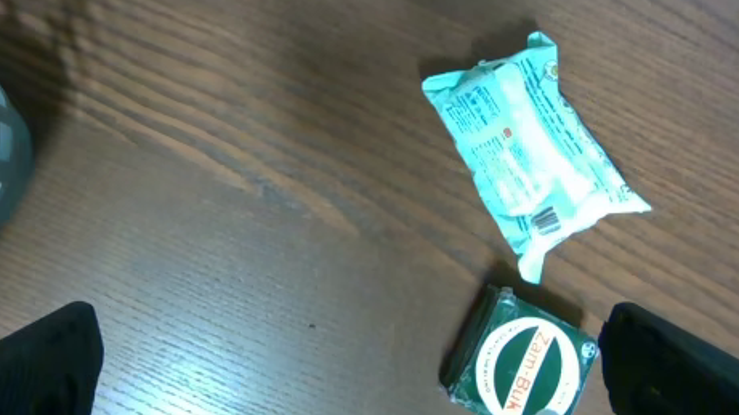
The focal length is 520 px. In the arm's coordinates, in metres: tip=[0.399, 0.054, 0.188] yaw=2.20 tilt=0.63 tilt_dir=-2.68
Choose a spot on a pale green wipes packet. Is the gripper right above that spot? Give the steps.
Pale green wipes packet: at (552, 186)
Spot straight below the gripper: (302, 268)
Offset right in the picture ≈ 0.128 m
Offset up in the picture ≈ 0.044 m
Picture right, in the arm's axes = (cos(yaw), sin(yaw)) = (cos(2.20), sin(2.20)) = (-0.589, 0.808)
Picture up, in the arm's axes = (-sin(yaw), cos(yaw)) = (-0.808, -0.589)
Move = offset right * picture right + offset up * picture up = 0.128 * (-0.589, 0.808) + 0.044 * (-0.808, -0.589) = (-0.111, 0.078) m
Goal = tip + move = (0.399, 0.054) + (-0.111, 0.078) = (0.288, 0.132) m
Distance to move = sqrt((-0.111)^2 + 0.078^2) = 0.136 m
Lined up (within 0.02 m)? 0.136 >= 0.02, so no
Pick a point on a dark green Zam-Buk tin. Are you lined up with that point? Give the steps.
Dark green Zam-Buk tin: at (515, 372)
Spot straight below the gripper: (302, 268)
Offset right in the picture ≈ 0.110 m
Offset up in the picture ≈ -0.051 m
Picture right, in the arm's axes = (cos(yaw), sin(yaw)) = (cos(2.20), sin(2.20)) = (-0.589, 0.808)
Picture up, in the arm's axes = (-sin(yaw), cos(yaw)) = (-0.808, -0.589)
Move = offset right * picture right + offset up * picture up = 0.110 * (-0.589, 0.808) + (-0.051) * (-0.808, -0.589) = (-0.024, 0.119) m
Goal = tip + move = (0.399, 0.054) + (-0.024, 0.119) = (0.375, 0.173) m
Distance to move = sqrt((-0.024)^2 + 0.119^2) = 0.121 m
Lined up (within 0.02 m)? 0.121 >= 0.02, so no
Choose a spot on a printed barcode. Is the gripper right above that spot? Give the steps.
Printed barcode: at (544, 221)
Spot straight below the gripper: (302, 268)
Offset right in the picture ≈ 0.125 m
Offset up in the picture ≈ 0.025 m
Picture right, in the arm's axes = (cos(yaw), sin(yaw)) = (cos(2.20), sin(2.20)) = (-0.589, 0.808)
Picture up, in the arm's axes = (-sin(yaw), cos(yaw)) = (-0.808, -0.589)
Move = offset right * picture right + offset up * picture up = 0.125 * (-0.589, 0.808) + 0.025 * (-0.808, -0.589) = (-0.094, 0.086) m
Goal = tip + move = (0.399, 0.054) + (-0.094, 0.086) = (0.305, 0.140) m
Distance to move = sqrt((-0.094)^2 + 0.086^2) = 0.127 m
Lined up (within 0.02 m)? 0.127 >= 0.02, so no
